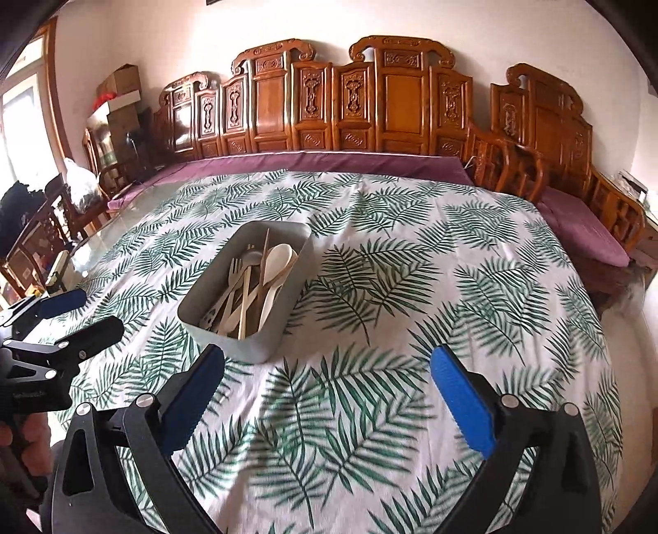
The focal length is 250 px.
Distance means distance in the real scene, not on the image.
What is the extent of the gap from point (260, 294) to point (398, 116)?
3.753 feet

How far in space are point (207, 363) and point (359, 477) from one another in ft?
0.602

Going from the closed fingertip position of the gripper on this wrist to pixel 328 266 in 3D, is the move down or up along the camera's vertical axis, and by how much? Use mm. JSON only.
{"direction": "up", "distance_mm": 53}

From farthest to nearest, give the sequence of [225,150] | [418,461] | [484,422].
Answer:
[225,150], [418,461], [484,422]

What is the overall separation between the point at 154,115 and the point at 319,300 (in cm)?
208.5

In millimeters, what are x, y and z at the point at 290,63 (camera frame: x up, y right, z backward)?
(1136, -197, -978)

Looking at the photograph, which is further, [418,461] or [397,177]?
[397,177]

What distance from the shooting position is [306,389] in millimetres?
248

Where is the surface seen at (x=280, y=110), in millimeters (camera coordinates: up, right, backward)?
(909, -253, -1143)

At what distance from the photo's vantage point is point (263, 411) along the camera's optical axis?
0.229 m

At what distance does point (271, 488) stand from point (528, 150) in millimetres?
1014

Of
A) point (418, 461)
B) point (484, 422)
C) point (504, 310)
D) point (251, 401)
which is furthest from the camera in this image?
point (504, 310)

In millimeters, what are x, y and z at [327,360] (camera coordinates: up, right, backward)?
(-91, 1, -271)

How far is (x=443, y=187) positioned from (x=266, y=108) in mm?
1124

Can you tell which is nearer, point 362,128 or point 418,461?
point 418,461

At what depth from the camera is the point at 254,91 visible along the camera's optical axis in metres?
1.112

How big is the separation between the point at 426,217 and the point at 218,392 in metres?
0.459

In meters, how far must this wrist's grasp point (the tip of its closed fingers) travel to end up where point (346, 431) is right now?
0.141

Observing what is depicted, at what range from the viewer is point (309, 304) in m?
0.328

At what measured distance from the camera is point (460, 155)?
3.317ft

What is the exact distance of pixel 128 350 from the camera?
11.16 inches

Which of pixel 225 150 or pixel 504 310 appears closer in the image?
pixel 504 310

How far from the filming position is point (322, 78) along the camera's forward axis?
1.001 meters

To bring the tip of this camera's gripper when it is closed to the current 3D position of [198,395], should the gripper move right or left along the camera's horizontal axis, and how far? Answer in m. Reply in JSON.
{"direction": "left", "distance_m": 0.054}

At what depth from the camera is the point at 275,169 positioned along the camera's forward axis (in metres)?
1.016

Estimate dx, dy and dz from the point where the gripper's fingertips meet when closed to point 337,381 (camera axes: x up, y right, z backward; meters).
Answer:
(-0.074, 0.009, -0.124)

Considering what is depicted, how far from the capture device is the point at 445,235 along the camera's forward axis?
0.420 metres
